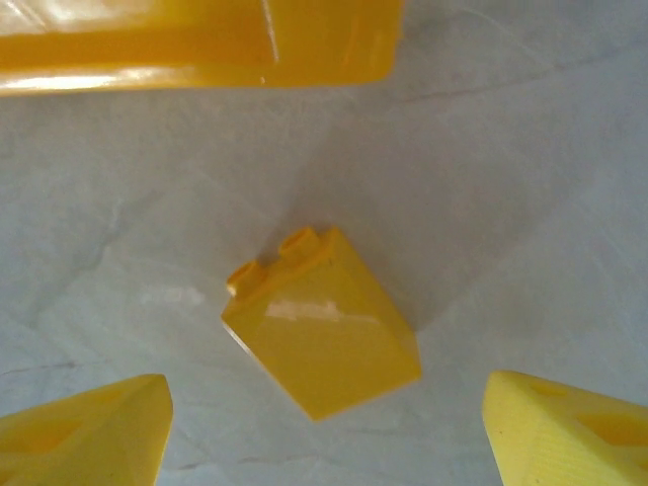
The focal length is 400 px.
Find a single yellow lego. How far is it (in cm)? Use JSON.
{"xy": [319, 328], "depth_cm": 8.9}
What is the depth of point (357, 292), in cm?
8.5
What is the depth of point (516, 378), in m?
0.084
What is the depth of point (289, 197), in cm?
9.3
